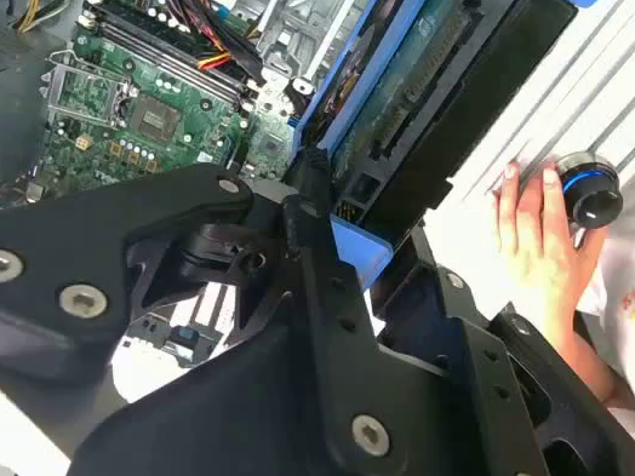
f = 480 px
**Question:** To reach the motherboard located at (144,96) in this image, which way should the black knob go vertically?
Options: down | up
**Answer:** up

**Question:** Is the black knob too wide to be grasped by fingers that can open only to 3.6 cm?
Options: No | Yes
**Answer:** Yes

**Question:** Quick one: in the image, is the black knob right of the motherboard located at (144,96) or left of it?
Options: right | left
**Answer:** right

